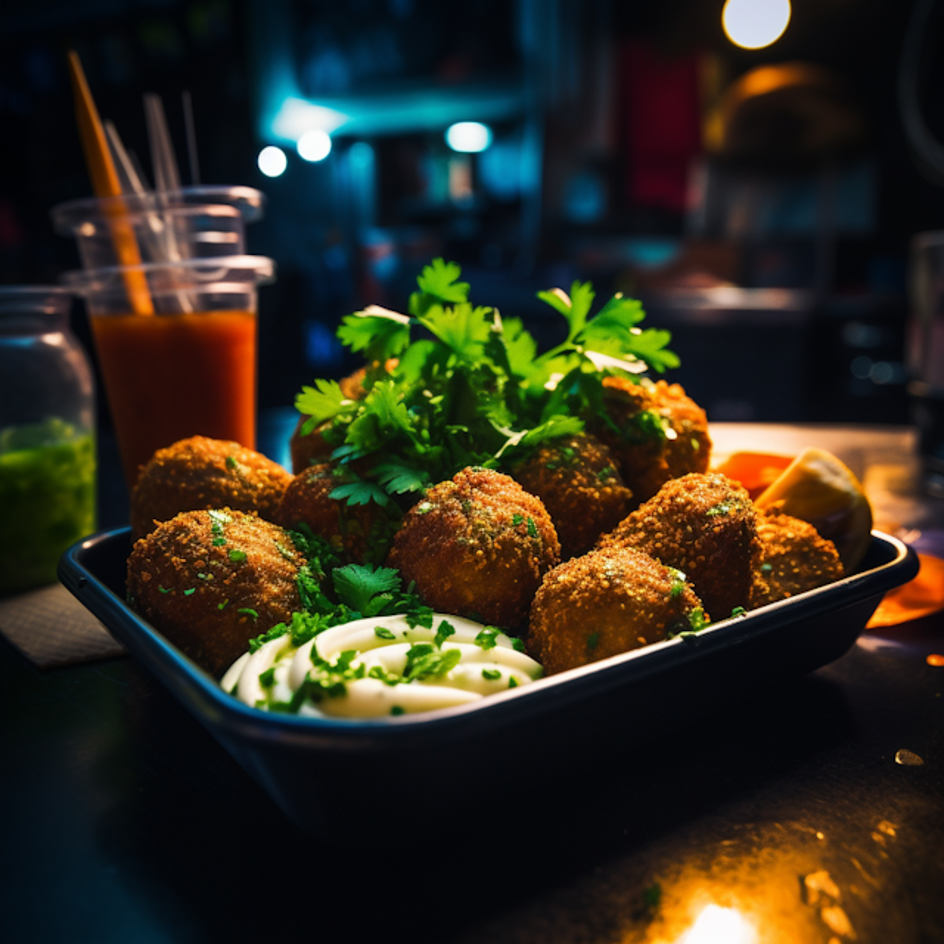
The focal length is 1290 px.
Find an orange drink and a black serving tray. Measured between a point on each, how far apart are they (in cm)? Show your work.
Orange drink: at (177, 353), depth ~ 51.6 cm
Black serving tray: at (502, 723), depth ~ 29.7 cm
Gap across the image ~ 16.3 cm
Depth gap = 51.6 - 29.7 = 21.9 cm
Straight-line distance = sqrt(gap across the image**2 + depth gap**2) = sqrt(16.3**2 + 21.9**2) = 27.3 cm
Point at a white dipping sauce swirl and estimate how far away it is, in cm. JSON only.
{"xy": [382, 661], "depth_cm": 32.7}
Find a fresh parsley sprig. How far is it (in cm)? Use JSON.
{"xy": [469, 382], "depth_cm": 41.4}
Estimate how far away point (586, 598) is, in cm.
34.2
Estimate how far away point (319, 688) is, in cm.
31.1
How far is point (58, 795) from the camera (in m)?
0.335
